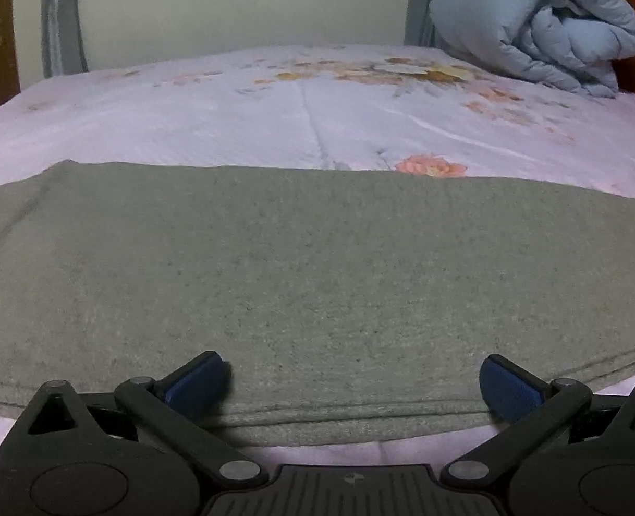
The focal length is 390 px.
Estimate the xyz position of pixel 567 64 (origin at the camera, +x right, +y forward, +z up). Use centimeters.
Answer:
(60.7, 73.1, 49.0)

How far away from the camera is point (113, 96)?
25.62 inches

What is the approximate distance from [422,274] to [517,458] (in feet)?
0.446

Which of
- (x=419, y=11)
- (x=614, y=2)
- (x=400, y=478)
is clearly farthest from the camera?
(x=419, y=11)

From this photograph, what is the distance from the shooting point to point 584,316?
15.9cm

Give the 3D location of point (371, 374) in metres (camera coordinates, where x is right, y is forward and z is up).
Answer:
(0.020, 0.143, -0.044)

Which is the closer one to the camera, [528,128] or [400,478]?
[400,478]

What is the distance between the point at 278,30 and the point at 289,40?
0.240 ft

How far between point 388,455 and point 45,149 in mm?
550

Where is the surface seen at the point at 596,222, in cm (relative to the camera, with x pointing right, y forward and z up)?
(20.2, 23.1, 2.8)

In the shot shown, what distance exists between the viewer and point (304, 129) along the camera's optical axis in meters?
0.389

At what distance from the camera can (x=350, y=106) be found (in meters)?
0.463

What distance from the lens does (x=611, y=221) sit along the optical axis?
234 mm

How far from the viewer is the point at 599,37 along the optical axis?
65.5 centimetres

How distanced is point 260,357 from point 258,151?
23.5 centimetres

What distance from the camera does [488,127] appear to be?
41.7 cm

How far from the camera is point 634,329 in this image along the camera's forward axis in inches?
5.83

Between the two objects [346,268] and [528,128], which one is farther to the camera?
[528,128]

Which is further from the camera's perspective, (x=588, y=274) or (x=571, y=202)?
(x=571, y=202)

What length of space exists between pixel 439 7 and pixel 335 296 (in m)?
1.236

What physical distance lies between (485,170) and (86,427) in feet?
1.060

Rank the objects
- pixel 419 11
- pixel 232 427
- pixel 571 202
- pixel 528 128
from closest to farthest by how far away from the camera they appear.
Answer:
pixel 232 427 → pixel 571 202 → pixel 528 128 → pixel 419 11

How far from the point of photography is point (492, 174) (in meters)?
0.295
